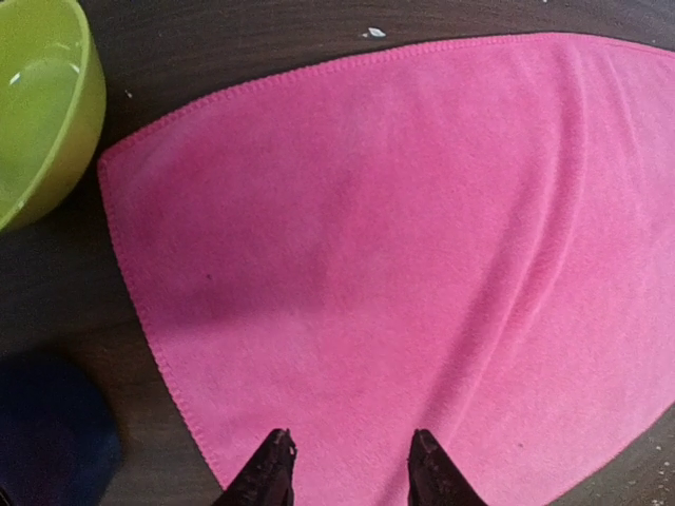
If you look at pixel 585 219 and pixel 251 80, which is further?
pixel 585 219

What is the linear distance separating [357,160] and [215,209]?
0.066 metres

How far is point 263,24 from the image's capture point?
14.7 centimetres

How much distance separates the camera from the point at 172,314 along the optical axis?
14.4 centimetres

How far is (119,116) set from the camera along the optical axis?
13.7 centimetres

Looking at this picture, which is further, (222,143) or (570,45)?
(570,45)

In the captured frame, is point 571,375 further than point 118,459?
Yes

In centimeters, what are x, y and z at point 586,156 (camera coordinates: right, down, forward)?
(14.8, -6.6, 17.8)

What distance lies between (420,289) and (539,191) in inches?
3.48

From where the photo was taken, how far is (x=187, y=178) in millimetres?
144

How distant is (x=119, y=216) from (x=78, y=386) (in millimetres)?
81

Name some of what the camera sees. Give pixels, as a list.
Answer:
- green bowl [37, 105]

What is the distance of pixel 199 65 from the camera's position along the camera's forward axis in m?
0.143

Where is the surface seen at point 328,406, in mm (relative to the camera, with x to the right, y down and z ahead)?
(-8, 66, 156)

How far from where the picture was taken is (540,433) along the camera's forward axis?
0.175 meters

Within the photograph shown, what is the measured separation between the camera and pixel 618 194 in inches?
7.20

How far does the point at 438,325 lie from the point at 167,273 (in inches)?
4.99

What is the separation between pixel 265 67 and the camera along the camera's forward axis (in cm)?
14.8
